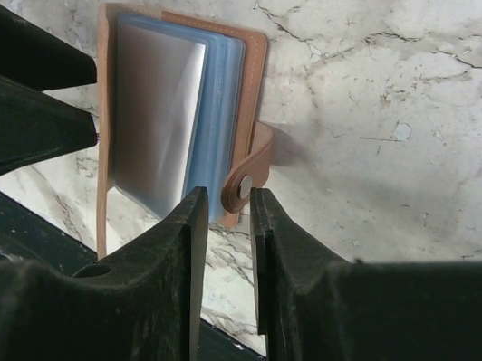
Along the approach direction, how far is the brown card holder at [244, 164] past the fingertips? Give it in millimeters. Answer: 12 mm
